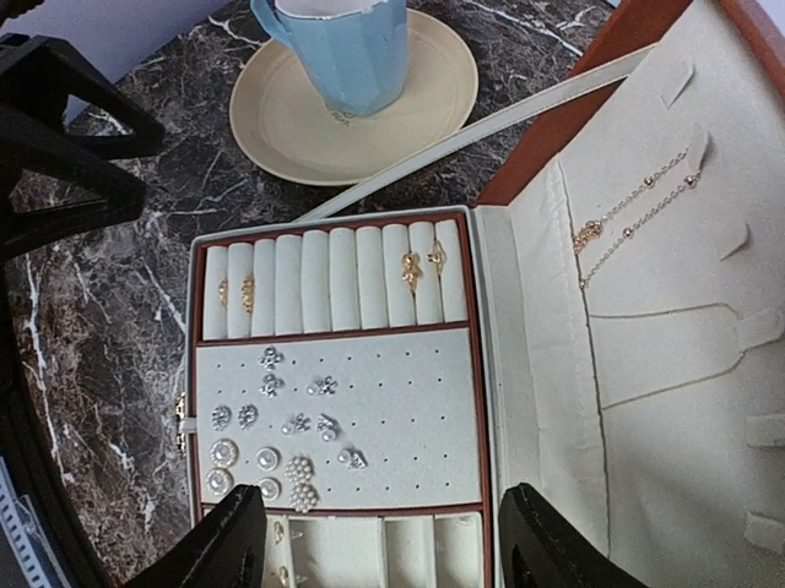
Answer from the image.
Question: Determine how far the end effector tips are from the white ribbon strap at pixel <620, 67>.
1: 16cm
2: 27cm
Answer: 1

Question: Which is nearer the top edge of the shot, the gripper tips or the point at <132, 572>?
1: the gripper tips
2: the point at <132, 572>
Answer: 1

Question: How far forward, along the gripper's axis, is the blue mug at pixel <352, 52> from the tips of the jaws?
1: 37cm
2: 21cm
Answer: 2

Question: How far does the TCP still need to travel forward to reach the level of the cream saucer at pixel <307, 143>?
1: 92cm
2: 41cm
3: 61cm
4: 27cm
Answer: 4

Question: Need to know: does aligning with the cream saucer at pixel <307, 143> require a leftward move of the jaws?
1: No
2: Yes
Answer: 2

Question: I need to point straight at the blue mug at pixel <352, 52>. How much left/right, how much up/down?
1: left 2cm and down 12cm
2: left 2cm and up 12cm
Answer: 2

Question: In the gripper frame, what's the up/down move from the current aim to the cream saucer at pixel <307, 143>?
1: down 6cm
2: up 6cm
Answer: 2

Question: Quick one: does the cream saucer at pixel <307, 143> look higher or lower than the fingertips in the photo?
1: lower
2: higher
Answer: 2

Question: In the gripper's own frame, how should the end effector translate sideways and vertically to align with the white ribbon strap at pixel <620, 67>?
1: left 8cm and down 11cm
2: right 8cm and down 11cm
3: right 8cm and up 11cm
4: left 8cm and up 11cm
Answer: 3

